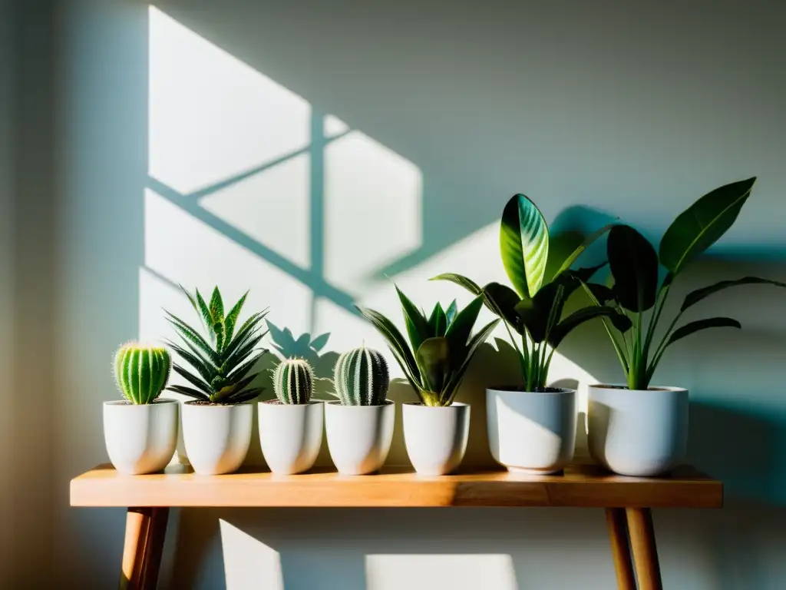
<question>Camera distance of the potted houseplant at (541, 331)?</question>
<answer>The potted houseplant at (541, 331) sits about 1.46 m away.</answer>
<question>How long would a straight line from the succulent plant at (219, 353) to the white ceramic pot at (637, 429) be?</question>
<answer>Roughly 0.65 m.</answer>
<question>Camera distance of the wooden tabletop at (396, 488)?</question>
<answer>The depth is 1.42 m.</answer>
